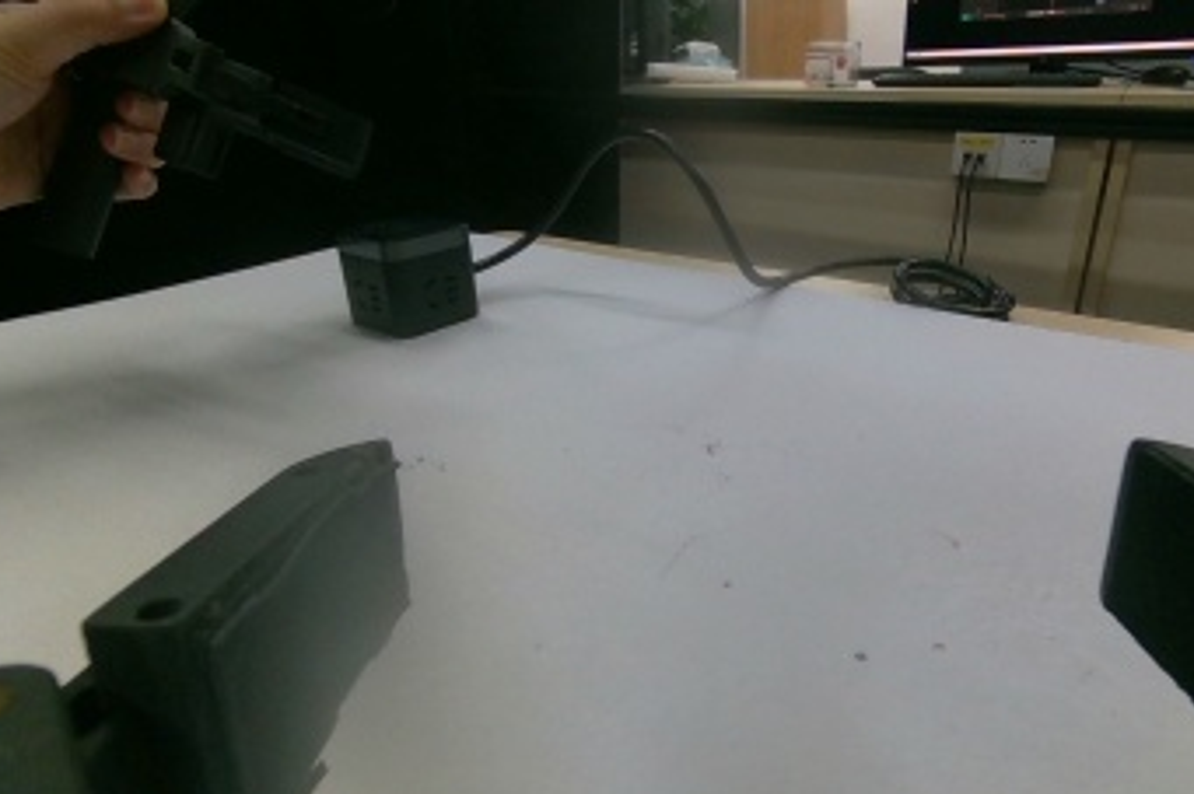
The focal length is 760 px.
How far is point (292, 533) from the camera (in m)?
0.07
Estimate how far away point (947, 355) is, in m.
0.40
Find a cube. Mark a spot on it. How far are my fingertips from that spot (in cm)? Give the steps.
Where the fingertips would meet: pixel (745, 463), depth ≈ 11.2 cm
Cube: pixel (407, 274), depth ≈ 42.5 cm
Ahead = object depth − fingertip depth = 42.5 − 11.2 = 31.3 cm
Right of the fingertips ≈ -16.4 cm
Down from the fingertips ≈ -8.7 cm
Distance = √(ahead² + right² + down²) = √(31.3² + (-16.4)² + (-8.7)²) = 36.4 cm
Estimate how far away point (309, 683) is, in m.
0.07
